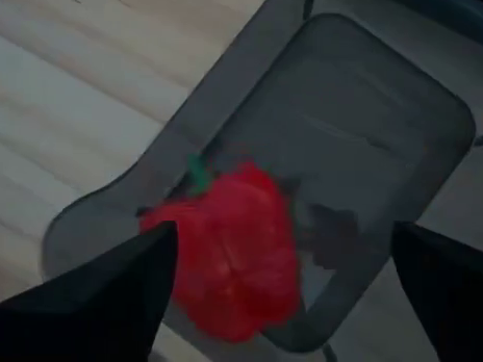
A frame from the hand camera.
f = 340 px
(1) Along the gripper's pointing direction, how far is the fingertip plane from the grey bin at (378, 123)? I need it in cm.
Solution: around 9.7 centimeters
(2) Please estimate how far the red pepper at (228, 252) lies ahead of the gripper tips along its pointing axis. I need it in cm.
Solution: around 1.4 centimeters
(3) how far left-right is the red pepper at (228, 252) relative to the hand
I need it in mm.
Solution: 21 millimeters to the left
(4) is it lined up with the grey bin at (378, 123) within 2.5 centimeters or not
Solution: no
